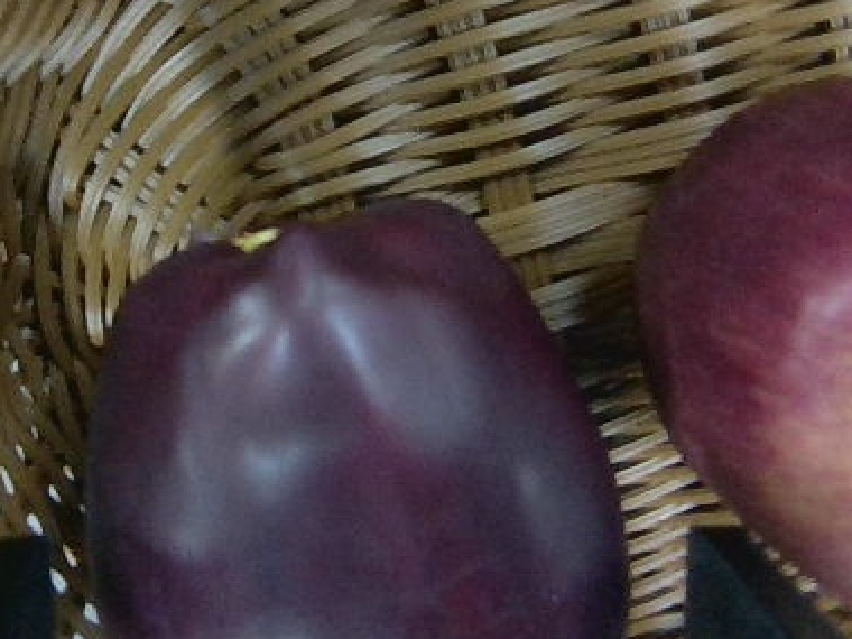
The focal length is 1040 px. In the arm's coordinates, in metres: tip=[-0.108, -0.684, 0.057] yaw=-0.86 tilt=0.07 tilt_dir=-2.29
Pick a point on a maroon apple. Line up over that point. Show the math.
Maroon apple: at (353, 498)
Where the gripper would land: (361, 554)
Offset right in the image: about -0.003 m
Offset up in the image: about 0.022 m
Image right, in the arm's axes = (cos(yaw), sin(yaw)) = (cos(-0.86), sin(-0.86)) = (0.652, -0.758)
Image up, in the arm's axes = (-sin(yaw), cos(yaw)) = (0.758, 0.652)
Move = offset right * image right + offset up * image up = -0.003 * (0.652, -0.758) + 0.022 * (0.758, 0.652) = (0.015, 0.017) m
Target = tip + move = (-0.108, -0.684) + (0.015, 0.017) = (-0.093, -0.667) m
Length of the move = sqrt(0.015^2 + 0.017^2) = 0.023 m
Lined up already (within 0.02 m)? 0.023 >= 0.02, so no
